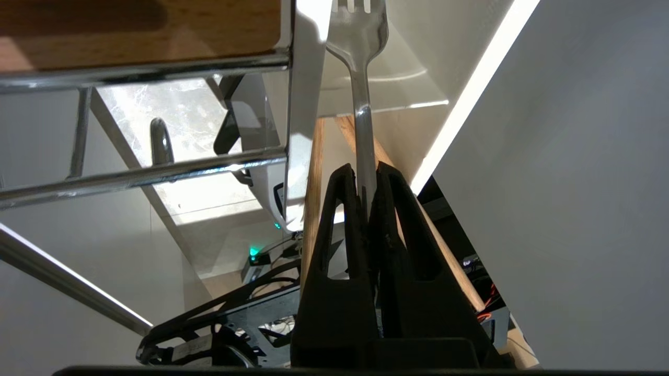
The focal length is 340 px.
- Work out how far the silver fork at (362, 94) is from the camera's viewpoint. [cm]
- about 13.1 cm
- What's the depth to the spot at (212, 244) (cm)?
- about 139.0 cm
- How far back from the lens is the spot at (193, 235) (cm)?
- about 129.0 cm
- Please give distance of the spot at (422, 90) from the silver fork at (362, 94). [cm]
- about 3.0 cm
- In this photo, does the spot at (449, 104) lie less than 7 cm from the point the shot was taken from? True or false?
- false
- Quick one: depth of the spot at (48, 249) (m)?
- about 0.431 m
